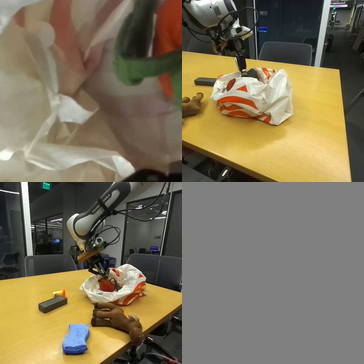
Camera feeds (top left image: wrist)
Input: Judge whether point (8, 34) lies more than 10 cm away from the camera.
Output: Yes
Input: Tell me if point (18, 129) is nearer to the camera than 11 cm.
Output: No
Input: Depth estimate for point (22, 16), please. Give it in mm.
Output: It's 224 mm away.
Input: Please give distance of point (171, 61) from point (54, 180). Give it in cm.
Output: Looks like 16.5 cm.
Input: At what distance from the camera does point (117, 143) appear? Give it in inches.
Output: Depth: 10.8 in.
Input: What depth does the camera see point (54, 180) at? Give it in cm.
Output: Its depth is about 27.4 cm.
